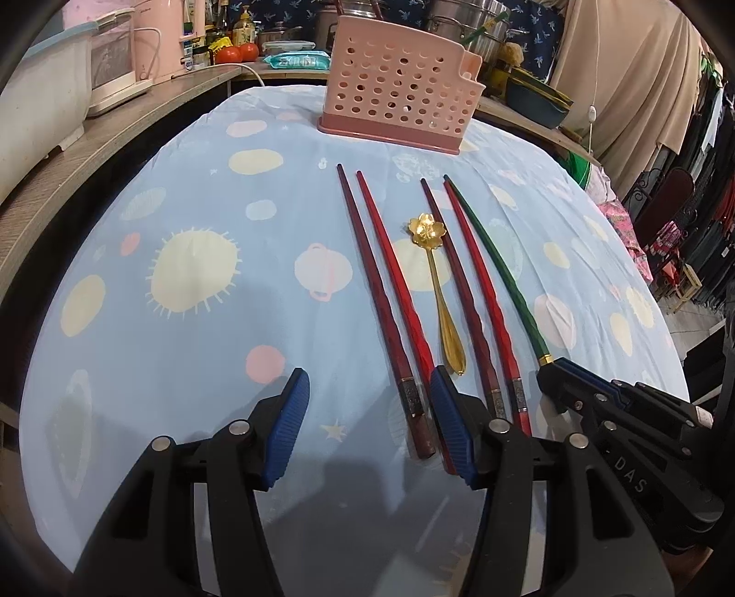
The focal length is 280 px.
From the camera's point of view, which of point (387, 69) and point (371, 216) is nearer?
point (371, 216)

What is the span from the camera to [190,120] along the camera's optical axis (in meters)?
0.311

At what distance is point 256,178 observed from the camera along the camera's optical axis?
0.208 metres

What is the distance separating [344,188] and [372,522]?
222 mm

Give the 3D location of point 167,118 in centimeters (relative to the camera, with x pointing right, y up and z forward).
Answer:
(-27.6, 24.6, 25.4)

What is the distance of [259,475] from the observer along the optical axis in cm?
6.0

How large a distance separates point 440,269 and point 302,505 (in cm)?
15.8

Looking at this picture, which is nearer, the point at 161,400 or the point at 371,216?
the point at 161,400

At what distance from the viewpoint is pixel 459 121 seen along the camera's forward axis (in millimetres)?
289

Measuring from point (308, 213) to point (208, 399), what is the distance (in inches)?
5.48

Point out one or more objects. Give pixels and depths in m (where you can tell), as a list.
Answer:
- gold flower spoon [437, 285]: 0.174 m
- wooden counter [92, 152]
- pink perforated utensil basket [397, 90]: 0.245 m
- green chopstick [501, 267]: 0.194 m

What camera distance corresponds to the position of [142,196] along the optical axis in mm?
176

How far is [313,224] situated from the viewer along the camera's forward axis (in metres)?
0.186

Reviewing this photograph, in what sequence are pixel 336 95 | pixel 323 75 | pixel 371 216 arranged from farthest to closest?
pixel 323 75, pixel 336 95, pixel 371 216

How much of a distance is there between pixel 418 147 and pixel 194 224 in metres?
0.261

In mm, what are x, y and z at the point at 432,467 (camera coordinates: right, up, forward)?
(29, -77, 109)

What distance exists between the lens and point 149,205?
0.170 meters

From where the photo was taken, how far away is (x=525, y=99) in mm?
596
